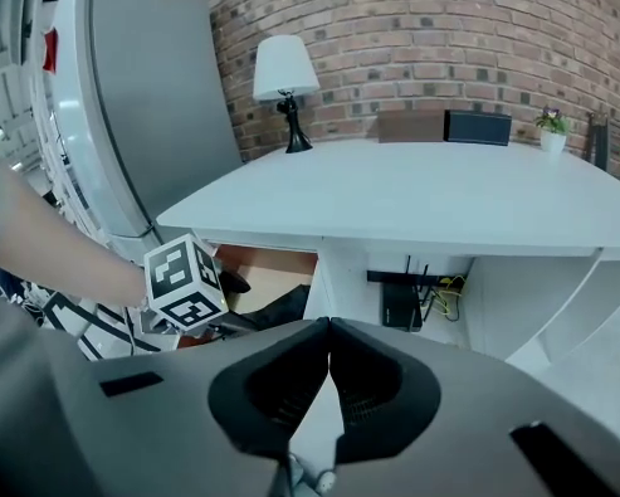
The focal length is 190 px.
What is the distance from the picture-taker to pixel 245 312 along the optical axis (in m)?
0.452

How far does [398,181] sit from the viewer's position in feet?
0.854

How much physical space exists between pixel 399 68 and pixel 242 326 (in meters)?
0.805

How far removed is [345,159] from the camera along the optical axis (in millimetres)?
409

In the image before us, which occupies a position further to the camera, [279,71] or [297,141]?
[297,141]

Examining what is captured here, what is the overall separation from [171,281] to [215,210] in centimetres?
16.4

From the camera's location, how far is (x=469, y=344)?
594 millimetres

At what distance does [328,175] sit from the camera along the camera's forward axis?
33.3 centimetres

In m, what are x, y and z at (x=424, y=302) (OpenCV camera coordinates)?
(0.544, 0.274, 0.811)

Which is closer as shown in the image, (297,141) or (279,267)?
(279,267)

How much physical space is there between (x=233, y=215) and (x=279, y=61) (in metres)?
0.470

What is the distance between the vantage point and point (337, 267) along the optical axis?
1.307 feet

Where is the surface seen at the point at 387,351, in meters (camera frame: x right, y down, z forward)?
(0.031, 0.043, 0.070)

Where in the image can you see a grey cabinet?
(142, 98)

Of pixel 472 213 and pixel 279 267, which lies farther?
pixel 279 267

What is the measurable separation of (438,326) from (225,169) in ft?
3.750

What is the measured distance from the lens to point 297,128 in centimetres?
55.5

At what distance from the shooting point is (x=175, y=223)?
317 mm
